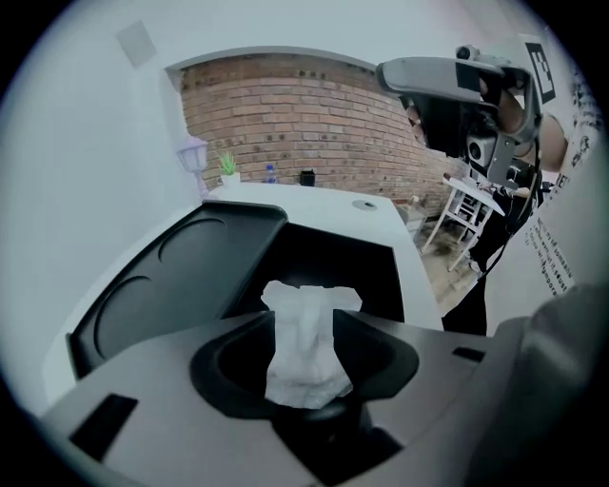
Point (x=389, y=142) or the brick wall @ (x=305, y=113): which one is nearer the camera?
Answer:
the brick wall @ (x=305, y=113)
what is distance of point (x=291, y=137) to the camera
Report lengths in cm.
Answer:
Maybe 95.7 centimeters.
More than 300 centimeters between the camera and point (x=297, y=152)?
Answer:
no
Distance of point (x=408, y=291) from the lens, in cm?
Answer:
Depth: 17.8 centimeters.
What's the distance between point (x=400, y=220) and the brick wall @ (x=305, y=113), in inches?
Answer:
Around 42.0 inches, point to point.
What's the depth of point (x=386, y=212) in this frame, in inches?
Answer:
About 14.5 inches.
